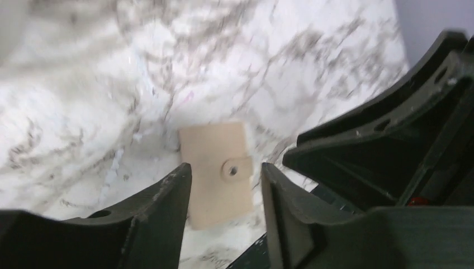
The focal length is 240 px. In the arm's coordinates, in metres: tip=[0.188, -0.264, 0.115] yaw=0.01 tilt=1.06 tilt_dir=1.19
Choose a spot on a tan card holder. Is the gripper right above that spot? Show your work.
Tan card holder: at (213, 143)
Spot straight below the gripper: (168, 162)
Error right in the image: about 0.046 m
Error up in the image: about 0.020 m
Image right, in the arm's axes = (cos(yaw), sin(yaw)) = (cos(0.01), sin(0.01)) = (1.000, 0.010)
Image up, in the arm's axes = (-sin(yaw), cos(yaw)) = (-0.010, 1.000)
Move = error right * image right + error up * image up = 0.046 * (1.000, 0.010) + 0.020 * (-0.010, 1.000) = (0.046, 0.020) m
New position = tip + move = (0.188, -0.264) + (0.046, 0.020) = (0.234, -0.244) m
Distance to move = sqrt(0.046^2 + 0.020^2) = 0.050 m
Lined up (within 0.02 m)? 0.050 >= 0.02, so no
